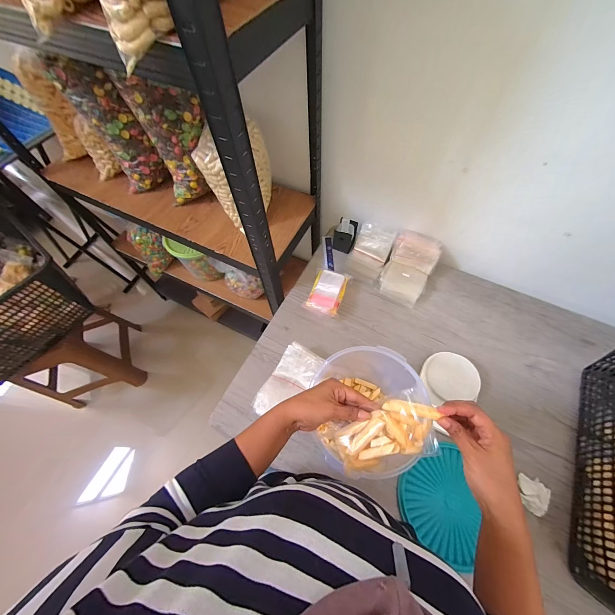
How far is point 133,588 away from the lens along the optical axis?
7.15 inches

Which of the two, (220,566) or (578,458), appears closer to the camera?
(220,566)

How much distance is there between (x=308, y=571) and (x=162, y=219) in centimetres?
88.5

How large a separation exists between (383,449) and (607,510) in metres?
0.424

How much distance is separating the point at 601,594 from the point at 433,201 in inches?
30.90

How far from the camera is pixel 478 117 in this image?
51.7 centimetres

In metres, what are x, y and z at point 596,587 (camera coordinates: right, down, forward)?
(0.472, 0.457, 0.451)

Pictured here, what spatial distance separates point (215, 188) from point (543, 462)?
3.153 feet

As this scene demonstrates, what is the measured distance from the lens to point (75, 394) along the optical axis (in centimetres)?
130.3

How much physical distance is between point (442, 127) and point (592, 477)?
2.385ft

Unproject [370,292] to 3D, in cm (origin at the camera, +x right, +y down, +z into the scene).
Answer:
(18.0, -4.3, 78.7)

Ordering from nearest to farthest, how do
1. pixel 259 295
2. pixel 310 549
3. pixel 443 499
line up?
1. pixel 310 549
2. pixel 443 499
3. pixel 259 295

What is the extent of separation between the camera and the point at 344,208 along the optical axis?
847 millimetres

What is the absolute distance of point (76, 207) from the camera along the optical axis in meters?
1.083

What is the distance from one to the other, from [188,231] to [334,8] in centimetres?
58.5

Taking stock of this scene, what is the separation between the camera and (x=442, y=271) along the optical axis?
2.668 ft

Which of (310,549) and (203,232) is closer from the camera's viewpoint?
(310,549)

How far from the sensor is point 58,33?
14.65 inches

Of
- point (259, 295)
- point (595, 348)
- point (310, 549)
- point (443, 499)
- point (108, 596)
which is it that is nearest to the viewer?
point (108, 596)

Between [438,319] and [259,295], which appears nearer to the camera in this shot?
[438,319]

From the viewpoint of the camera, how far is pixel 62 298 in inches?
37.01

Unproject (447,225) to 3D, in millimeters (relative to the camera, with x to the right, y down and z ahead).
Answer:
(369, -216, 727)

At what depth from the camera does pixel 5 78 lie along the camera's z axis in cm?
95.5
